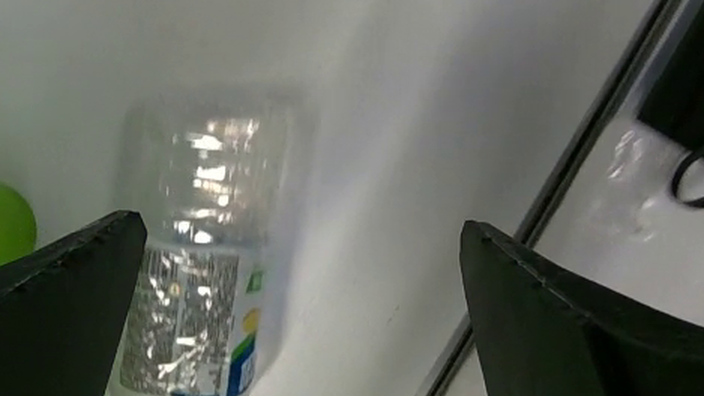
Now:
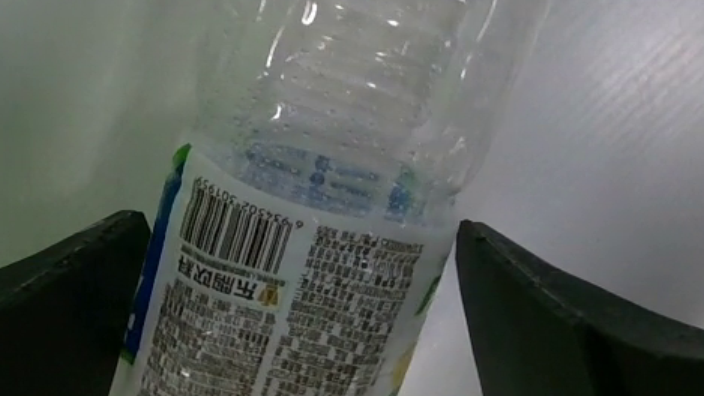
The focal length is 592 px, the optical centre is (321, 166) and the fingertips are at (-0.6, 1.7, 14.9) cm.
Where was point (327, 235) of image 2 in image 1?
[194, 257]
